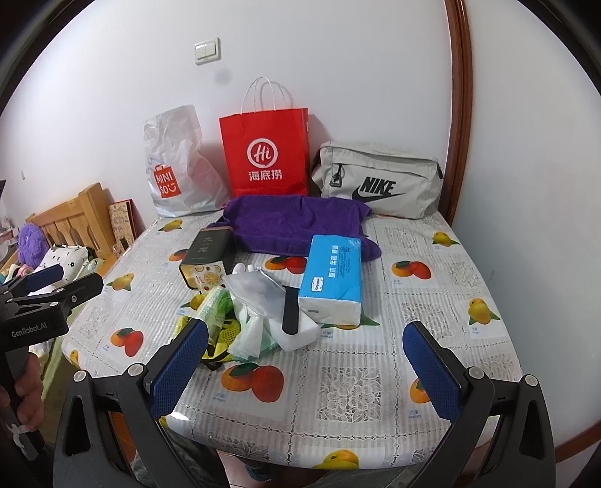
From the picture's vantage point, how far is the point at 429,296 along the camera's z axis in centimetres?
36.6

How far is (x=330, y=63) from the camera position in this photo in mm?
506

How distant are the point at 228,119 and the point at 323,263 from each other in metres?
0.48

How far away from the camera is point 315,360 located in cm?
28.9

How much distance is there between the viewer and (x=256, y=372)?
10.78 inches

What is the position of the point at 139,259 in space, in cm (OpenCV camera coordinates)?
(-42.3, 1.1, 48.0)

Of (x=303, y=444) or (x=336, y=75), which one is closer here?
(x=303, y=444)

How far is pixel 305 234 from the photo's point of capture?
510mm

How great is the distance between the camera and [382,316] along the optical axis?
0.34m

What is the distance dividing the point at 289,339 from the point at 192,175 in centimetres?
50.8

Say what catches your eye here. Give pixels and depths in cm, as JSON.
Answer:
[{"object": "red paper bag", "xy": [266, 158], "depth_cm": 58.7}, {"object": "blue tissue pack", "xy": [332, 273], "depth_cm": 33.9}, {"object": "purple towel", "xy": [293, 222], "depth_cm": 56.8}]

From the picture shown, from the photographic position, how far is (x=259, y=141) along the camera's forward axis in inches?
21.94

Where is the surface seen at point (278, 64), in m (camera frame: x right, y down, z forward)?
(-0.080, -0.568, 0.514)

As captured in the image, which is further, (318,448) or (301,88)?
(301,88)

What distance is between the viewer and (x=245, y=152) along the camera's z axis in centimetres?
58.0

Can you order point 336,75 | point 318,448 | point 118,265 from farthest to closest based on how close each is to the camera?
point 336,75, point 118,265, point 318,448

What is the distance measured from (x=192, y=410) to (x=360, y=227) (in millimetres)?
467

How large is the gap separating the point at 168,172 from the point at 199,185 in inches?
3.90
